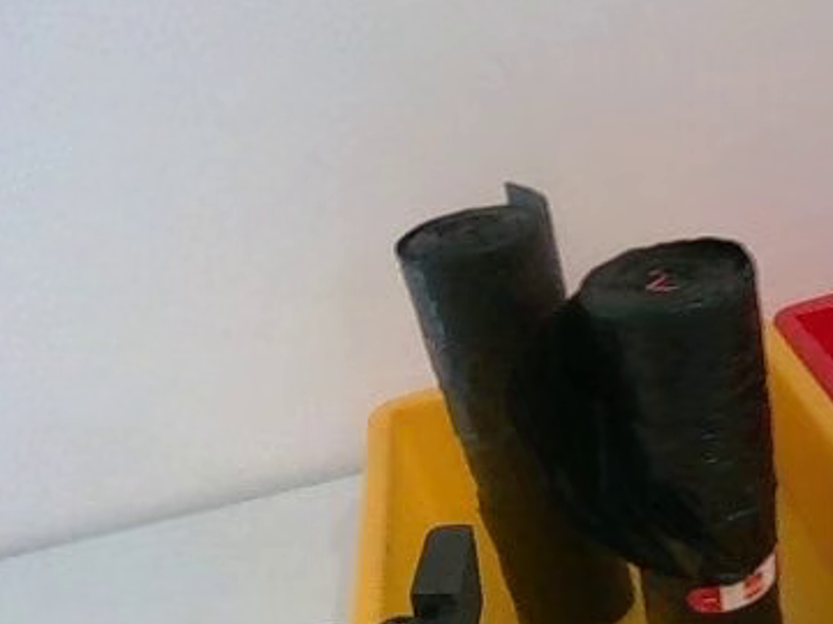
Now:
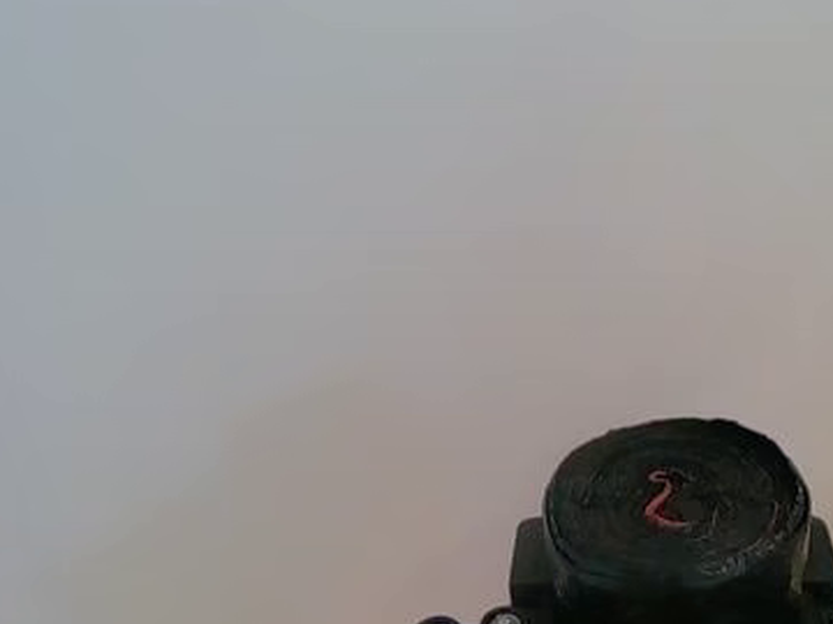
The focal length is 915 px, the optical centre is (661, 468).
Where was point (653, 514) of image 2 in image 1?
moved
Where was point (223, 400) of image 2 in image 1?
out of view
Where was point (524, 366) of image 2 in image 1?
[817, 5]
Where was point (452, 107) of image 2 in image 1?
out of view
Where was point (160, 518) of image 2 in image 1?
[512, 88]
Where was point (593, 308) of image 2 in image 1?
out of view
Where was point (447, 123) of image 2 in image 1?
out of view
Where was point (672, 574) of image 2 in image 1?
moved
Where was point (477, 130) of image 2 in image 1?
out of view
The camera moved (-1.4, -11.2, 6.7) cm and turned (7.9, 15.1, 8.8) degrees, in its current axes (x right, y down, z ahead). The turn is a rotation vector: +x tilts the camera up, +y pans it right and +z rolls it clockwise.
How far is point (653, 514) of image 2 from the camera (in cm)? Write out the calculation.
In image 1: it moved, so can't triangulate
Estimated depth ≈ 15.1 cm
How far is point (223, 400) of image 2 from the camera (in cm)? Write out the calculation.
In image 1: out of view, so can't triangulate
Estimated depth ≈ 31.8 cm
